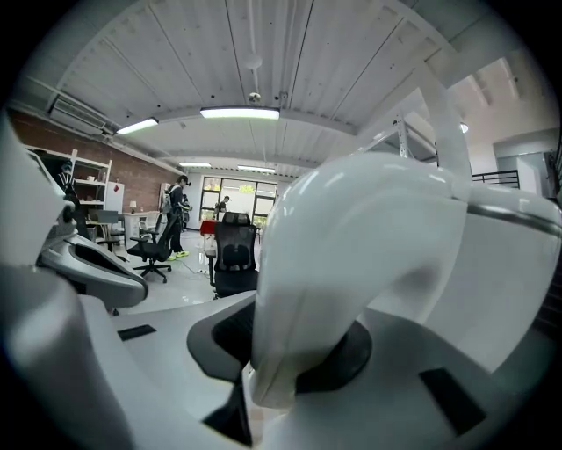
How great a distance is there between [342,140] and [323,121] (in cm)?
78.8

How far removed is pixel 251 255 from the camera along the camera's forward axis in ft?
5.161

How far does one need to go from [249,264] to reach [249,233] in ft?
1.272

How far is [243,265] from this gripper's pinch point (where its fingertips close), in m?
1.536

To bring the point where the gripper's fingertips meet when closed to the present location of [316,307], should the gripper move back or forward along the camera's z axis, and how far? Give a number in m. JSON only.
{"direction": "back", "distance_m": 0.052}

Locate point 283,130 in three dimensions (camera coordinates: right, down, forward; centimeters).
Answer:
(2.3, -195.3, 239.2)

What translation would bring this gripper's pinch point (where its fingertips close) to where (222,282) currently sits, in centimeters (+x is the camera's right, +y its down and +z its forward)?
(-53.3, 46.4, 98.9)

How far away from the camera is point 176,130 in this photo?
226.2 cm

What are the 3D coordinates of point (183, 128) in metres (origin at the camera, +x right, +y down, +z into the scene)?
(-2.228, -2.201, 2.210)

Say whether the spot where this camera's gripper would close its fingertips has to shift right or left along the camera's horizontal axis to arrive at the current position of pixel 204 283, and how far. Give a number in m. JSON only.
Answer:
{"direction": "left", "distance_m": 1.136}

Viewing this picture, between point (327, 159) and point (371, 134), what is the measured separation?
1724 millimetres

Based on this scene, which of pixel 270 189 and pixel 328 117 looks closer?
pixel 328 117

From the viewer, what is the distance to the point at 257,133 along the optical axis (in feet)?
8.380

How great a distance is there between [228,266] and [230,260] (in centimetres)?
7.3

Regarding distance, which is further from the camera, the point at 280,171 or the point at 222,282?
the point at 280,171

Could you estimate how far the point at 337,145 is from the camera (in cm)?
256.3

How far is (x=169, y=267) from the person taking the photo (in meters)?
1.755

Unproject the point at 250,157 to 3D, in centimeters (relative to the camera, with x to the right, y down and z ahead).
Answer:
(-89.6, -193.8, 350.5)

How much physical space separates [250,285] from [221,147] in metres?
3.688

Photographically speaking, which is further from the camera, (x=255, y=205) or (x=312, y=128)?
(x=255, y=205)

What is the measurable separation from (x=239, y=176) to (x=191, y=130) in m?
1.993

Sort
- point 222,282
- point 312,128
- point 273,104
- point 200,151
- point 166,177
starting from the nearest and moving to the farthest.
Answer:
1. point 222,282
2. point 273,104
3. point 312,128
4. point 200,151
5. point 166,177

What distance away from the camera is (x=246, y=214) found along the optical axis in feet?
5.454

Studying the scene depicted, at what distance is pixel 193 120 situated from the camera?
2010 mm

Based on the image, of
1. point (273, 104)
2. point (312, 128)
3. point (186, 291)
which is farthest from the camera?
point (312, 128)

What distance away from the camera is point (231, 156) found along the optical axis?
3463 millimetres

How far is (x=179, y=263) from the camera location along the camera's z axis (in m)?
2.142
